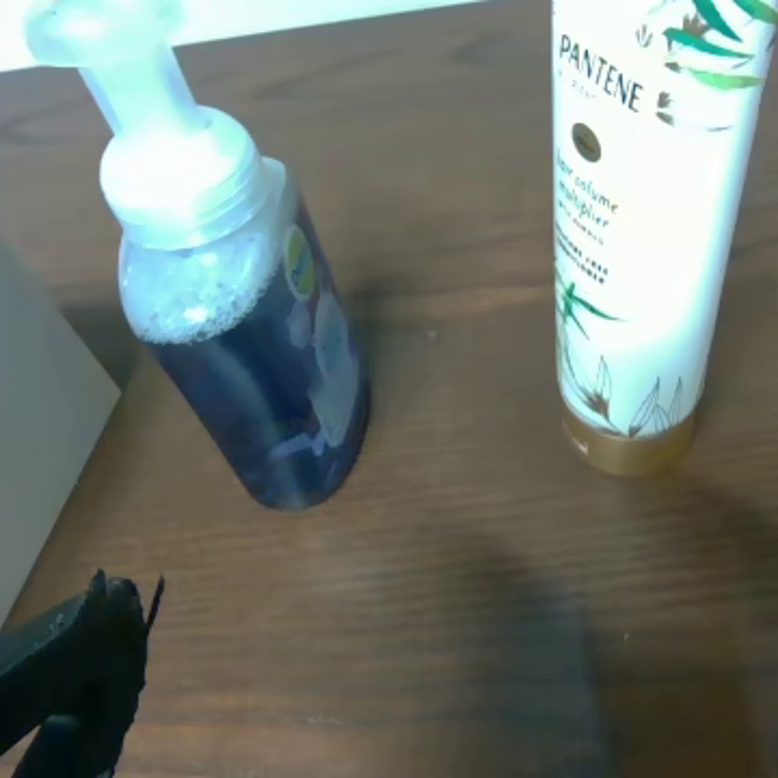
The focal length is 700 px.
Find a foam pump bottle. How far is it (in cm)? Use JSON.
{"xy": [225, 284], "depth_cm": 18.9}
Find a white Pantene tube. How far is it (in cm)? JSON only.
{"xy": [662, 61], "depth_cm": 13.7}
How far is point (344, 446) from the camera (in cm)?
25.5
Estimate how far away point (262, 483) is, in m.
0.243
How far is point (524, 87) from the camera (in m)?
0.441
